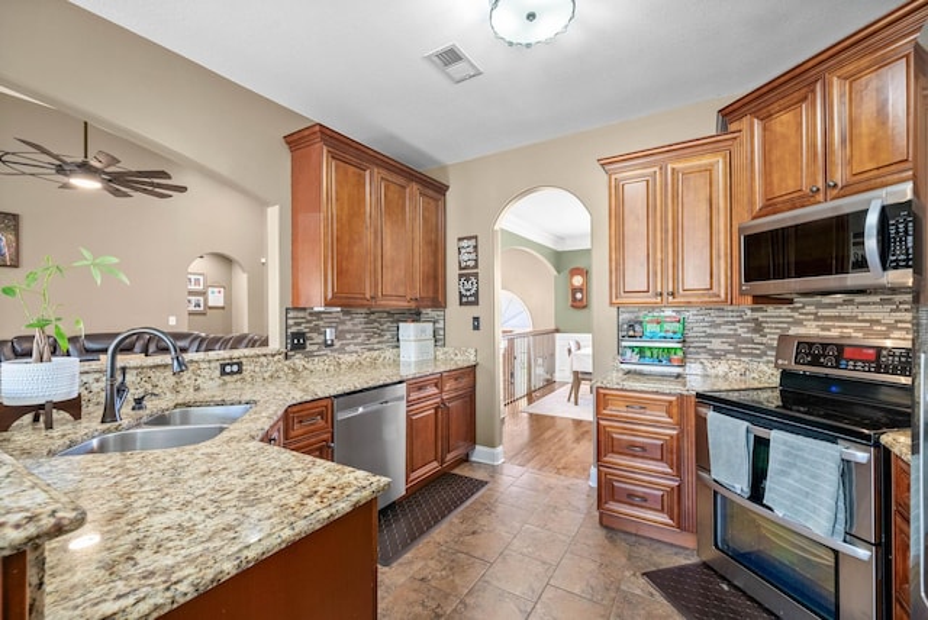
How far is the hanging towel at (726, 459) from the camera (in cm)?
187.2
